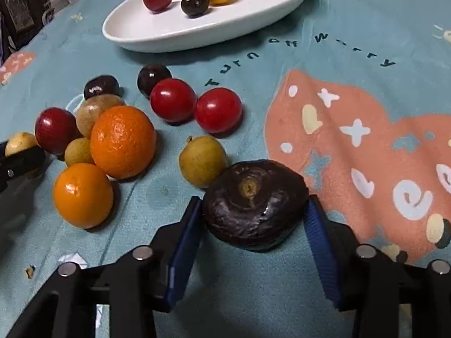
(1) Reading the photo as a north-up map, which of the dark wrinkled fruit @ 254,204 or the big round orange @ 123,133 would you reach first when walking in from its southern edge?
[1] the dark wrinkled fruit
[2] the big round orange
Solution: [1]
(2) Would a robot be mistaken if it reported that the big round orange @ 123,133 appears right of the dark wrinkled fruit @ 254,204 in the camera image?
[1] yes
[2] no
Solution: [1]
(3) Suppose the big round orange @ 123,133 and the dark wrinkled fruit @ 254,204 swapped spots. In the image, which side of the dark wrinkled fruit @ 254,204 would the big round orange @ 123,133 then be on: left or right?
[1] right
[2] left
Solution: [1]
